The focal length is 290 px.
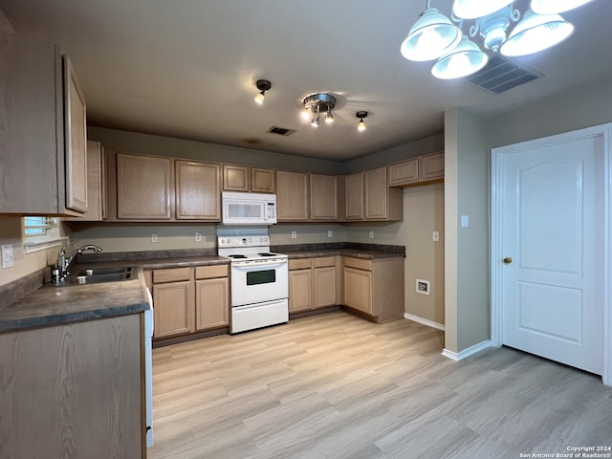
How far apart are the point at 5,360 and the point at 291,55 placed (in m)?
2.14

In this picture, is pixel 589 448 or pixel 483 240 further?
pixel 483 240

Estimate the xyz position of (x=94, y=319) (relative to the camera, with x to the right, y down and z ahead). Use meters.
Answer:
(-1.00, 0.43, 1.35)

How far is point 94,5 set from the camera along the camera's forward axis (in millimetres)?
1412

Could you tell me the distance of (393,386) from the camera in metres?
2.28

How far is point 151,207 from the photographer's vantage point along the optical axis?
321 cm

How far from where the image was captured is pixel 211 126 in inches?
125

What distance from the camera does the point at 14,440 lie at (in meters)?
1.20

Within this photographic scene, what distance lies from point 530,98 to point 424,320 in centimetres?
266

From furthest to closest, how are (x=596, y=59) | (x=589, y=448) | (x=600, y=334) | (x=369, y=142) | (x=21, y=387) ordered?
(x=369, y=142) > (x=600, y=334) > (x=596, y=59) > (x=589, y=448) > (x=21, y=387)

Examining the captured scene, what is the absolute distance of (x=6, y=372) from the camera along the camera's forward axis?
3.88 ft

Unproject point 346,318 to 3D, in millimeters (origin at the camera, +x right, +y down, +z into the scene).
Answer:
(562, 1236, 3951)

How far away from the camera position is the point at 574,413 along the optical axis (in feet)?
6.29

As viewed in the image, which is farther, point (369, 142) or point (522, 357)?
point (369, 142)

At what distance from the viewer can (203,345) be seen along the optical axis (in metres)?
3.12

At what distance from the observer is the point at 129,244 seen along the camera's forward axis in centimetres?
338

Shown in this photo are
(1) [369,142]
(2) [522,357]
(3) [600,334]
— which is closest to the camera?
(3) [600,334]

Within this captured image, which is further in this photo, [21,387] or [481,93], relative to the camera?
[481,93]

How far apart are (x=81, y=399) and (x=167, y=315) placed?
5.91ft

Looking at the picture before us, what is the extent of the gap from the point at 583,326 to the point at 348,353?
2025 millimetres

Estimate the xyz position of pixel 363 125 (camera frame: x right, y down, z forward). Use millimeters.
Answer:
(584, -1048, 2887)

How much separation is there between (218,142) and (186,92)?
58.6 inches

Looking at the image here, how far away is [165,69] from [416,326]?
373cm
